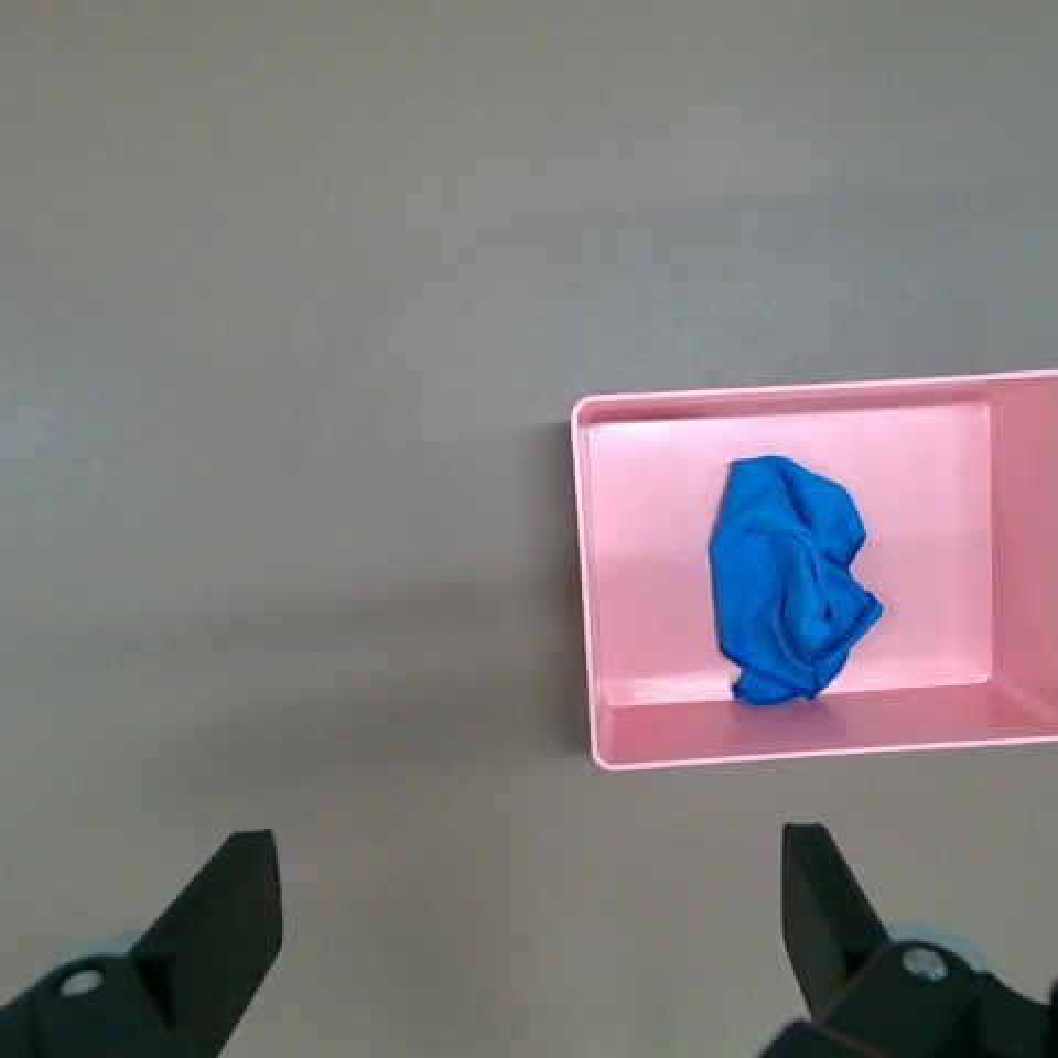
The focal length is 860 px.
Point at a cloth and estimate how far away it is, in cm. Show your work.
Pixel: (792, 578)
Opposite edges: (779, 456), (809, 699)
Span in pixels = sqrt((809 - 779)^2 + (699 - 456)^2) = 245 px
Actual span ≈ 17.4 cm
Distance = focal length * actual span / span in pixels = 860 * 17.4 / 245 = 61.1 cm
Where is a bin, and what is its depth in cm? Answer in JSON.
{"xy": [1039, 554], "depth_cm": 57.1}
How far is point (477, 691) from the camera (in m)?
0.64
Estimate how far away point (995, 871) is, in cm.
65.5
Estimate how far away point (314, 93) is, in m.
0.59
